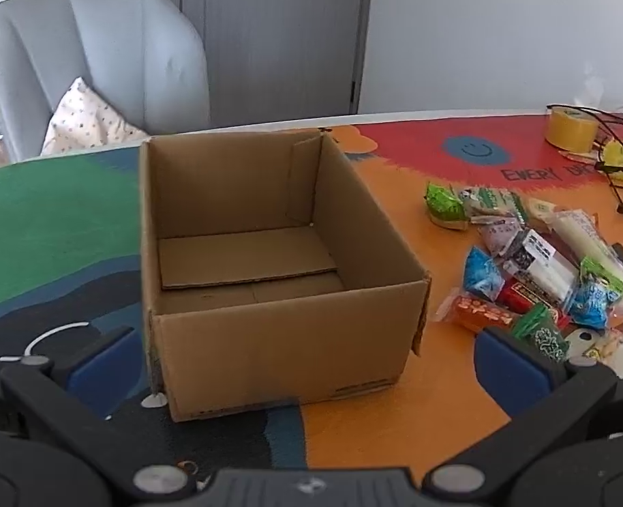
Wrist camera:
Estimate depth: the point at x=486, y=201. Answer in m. Approximately 0.514 m.
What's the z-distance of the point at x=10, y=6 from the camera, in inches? It's roughly 29.1 in from the lens.
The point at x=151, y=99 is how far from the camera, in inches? Roughly 39.8 in from the viewpoint.
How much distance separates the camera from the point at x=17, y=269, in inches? Maybe 16.0 in.
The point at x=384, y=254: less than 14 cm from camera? No
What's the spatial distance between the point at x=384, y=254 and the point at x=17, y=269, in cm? Approximately 32.2 cm.
